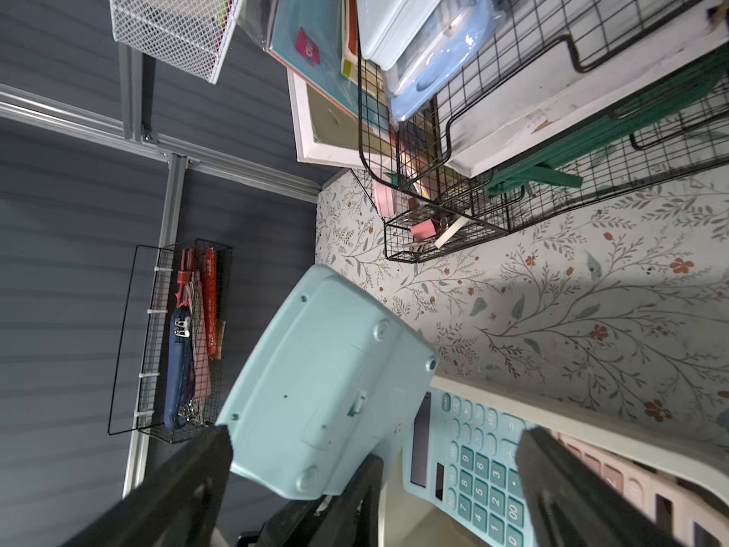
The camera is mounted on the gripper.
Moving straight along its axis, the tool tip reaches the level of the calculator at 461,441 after 0.150 meters.
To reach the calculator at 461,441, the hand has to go right.
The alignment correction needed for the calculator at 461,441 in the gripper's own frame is 0.087 meters right and 0.207 meters down.
